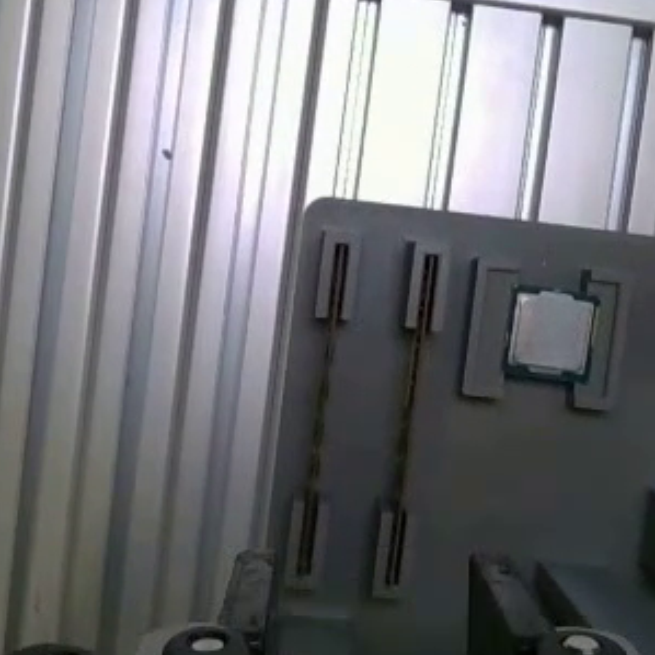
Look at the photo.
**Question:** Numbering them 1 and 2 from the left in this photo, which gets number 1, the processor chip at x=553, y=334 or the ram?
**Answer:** the ram

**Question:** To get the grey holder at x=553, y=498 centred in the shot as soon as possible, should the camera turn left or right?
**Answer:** right

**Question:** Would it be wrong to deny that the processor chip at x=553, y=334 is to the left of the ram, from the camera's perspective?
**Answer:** no

